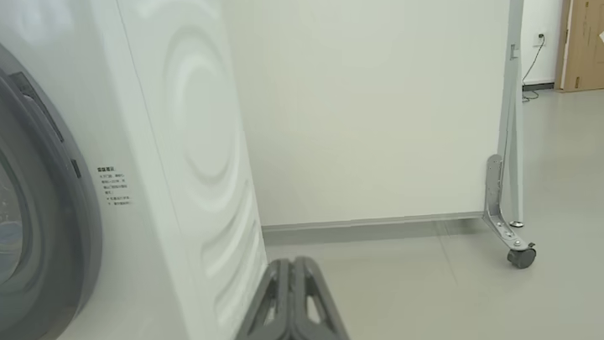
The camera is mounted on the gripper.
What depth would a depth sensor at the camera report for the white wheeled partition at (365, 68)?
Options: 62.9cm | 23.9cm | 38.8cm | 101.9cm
101.9cm
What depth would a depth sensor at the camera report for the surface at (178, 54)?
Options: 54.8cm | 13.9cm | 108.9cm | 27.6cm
54.8cm
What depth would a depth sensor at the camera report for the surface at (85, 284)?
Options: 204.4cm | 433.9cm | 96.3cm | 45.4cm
45.4cm
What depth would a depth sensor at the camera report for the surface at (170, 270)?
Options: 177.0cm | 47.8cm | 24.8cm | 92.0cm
47.8cm
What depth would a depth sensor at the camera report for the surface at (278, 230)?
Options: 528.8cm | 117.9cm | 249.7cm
117.9cm
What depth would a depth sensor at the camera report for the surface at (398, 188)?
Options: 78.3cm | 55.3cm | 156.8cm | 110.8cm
110.8cm
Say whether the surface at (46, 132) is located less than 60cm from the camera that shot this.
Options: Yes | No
Yes
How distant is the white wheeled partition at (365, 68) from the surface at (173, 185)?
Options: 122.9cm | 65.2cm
65.2cm
